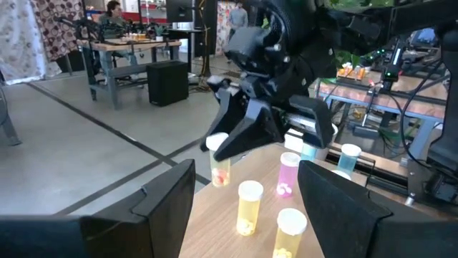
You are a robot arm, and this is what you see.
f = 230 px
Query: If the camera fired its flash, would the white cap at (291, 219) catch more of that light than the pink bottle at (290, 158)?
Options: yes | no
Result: yes
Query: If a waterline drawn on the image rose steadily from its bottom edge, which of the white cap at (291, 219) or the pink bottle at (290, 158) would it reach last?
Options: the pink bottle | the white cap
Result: the pink bottle
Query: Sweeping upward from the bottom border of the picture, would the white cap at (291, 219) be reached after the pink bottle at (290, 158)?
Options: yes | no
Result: no
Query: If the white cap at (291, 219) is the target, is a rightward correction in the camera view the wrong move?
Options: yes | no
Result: no
